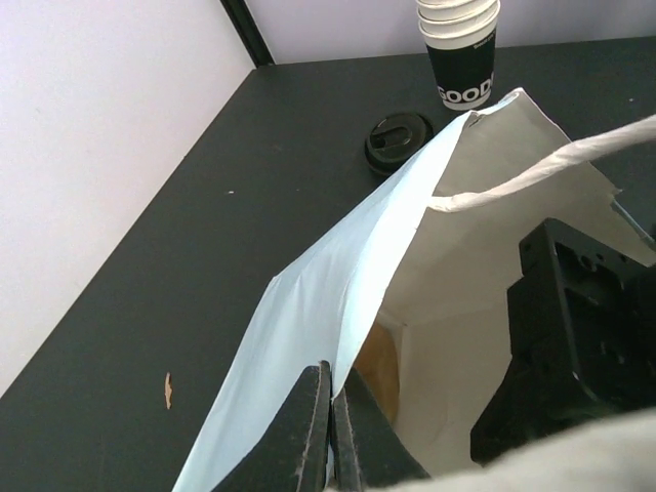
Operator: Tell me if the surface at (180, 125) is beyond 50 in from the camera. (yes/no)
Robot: no
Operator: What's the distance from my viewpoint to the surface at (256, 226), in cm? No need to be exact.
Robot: 53 cm, roughly.
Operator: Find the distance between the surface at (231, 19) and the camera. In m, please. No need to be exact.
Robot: Somewhere near 0.75 m.
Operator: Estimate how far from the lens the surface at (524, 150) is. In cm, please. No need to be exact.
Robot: Somewhere near 16 cm.
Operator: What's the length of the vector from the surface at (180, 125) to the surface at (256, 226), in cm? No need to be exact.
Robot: Around 30 cm, point to point.
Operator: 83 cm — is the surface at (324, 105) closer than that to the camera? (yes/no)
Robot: yes
